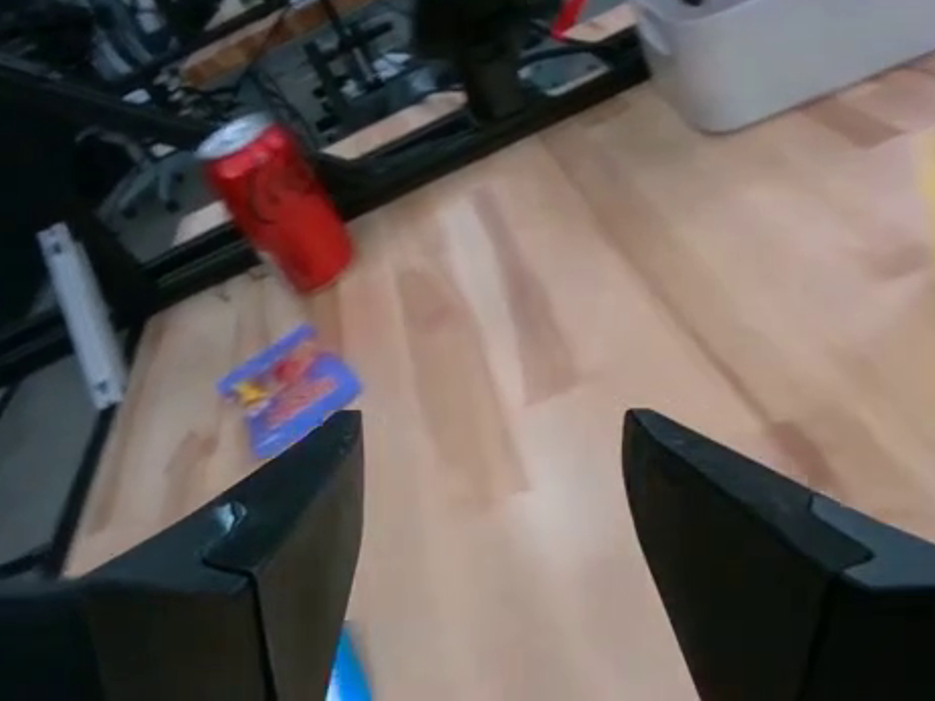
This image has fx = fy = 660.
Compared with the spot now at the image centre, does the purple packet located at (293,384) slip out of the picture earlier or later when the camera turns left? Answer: later
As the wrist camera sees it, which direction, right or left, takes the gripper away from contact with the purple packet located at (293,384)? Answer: right
